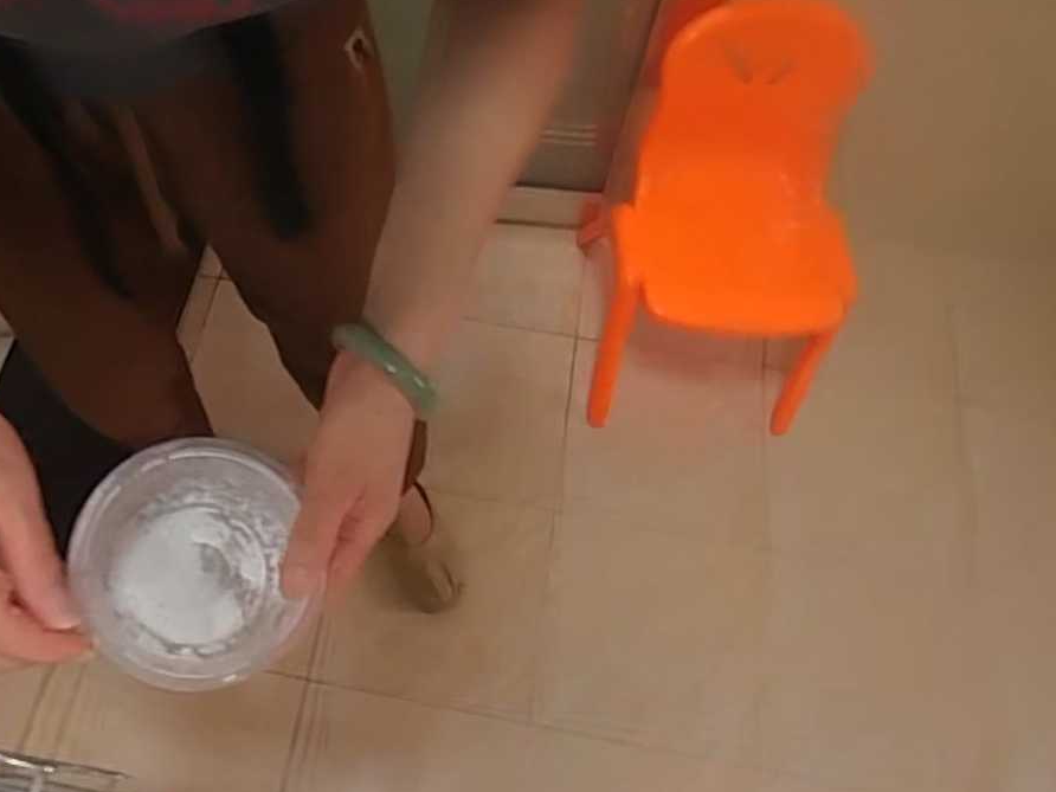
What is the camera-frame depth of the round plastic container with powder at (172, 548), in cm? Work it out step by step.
Edges: (187, 438), (187, 691)
Real size parallel to the image plane ≈ 12.6 cm
Apparent size = 691 - 438 = 253 px
Focal length ≈ 840 px
Distance = focal length * real size / apparent size = 840 * 12.6 / 253 = 41.8 cm
